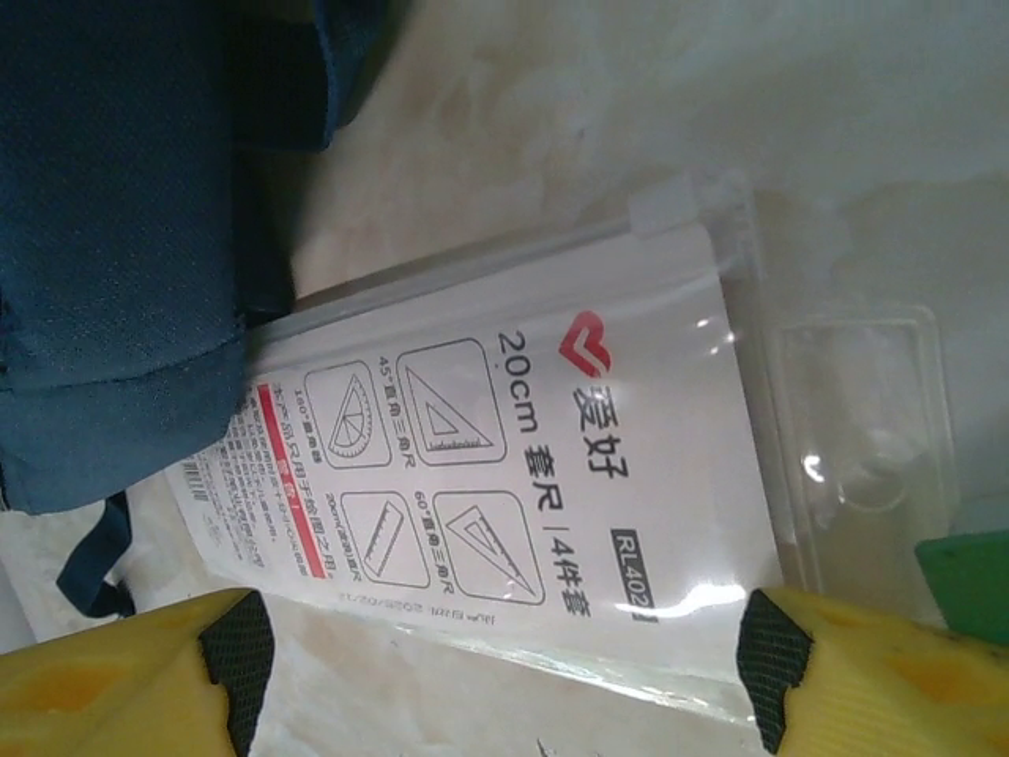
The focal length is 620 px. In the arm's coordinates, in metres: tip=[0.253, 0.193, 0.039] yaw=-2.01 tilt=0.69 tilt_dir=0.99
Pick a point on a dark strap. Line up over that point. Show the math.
Dark strap: pixel (82, 582)
Going straight down, the gripper lands at: (595, 543)
Error right in the picture ≈ -0.278 m
Error up in the picture ≈ -0.135 m
Picture right, in the arm's axes = (cos(yaw), sin(yaw)) = (cos(-2.01), sin(-2.01)) = (-0.425, -0.905)
Picture up, in the arm's axes = (-sin(yaw), cos(yaw)) = (0.905, -0.425)
Move = error right × picture right + error up × picture up = -0.278 × (-0.425, -0.905) + (-0.135) × (0.905, -0.425) = (-0.004, 0.309) m
Goal = tip + move = (0.253, 0.193) + (-0.004, 0.309) = (0.249, 0.502) m
Distance to move = √((-0.004)² + 0.309²) = 0.309 m
Lined up to begin with (within 0.02 m)? 0.309 ≥ 0.02, so no
